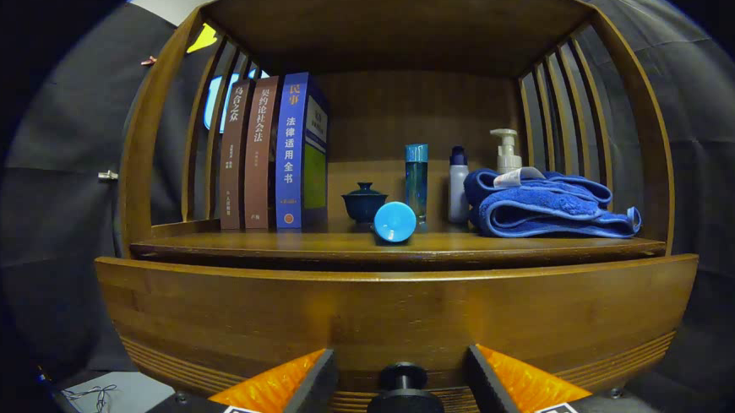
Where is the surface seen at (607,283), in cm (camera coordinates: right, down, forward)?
(14.7, 4.9, 11.7)

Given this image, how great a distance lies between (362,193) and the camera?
0.419m

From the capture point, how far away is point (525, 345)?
120 millimetres

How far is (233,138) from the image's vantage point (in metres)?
0.361

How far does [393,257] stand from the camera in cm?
16.4

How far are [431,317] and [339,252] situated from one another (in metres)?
0.072

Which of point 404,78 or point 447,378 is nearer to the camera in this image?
point 447,378

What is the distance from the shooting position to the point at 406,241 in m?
0.207

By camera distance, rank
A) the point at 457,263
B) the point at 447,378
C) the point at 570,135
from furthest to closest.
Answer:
1. the point at 570,135
2. the point at 457,263
3. the point at 447,378

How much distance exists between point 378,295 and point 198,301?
0.112 m

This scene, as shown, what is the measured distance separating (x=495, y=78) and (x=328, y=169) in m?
0.427

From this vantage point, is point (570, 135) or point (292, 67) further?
point (292, 67)

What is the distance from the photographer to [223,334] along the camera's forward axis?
136 mm

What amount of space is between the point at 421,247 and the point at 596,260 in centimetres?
14.0

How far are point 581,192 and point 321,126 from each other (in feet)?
1.355

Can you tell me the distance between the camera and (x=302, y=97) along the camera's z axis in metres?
0.368

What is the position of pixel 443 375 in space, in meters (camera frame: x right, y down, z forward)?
(0.041, 0.108, 0.124)

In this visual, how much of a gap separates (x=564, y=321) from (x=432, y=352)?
0.274 feet

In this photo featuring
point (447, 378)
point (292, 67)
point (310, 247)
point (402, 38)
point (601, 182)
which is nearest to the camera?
point (447, 378)

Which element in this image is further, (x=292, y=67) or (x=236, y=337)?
(x=292, y=67)

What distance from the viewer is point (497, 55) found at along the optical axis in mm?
410

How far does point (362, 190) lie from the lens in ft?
1.421

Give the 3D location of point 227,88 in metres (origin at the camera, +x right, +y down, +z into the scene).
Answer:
(-0.222, -0.218, 0.355)
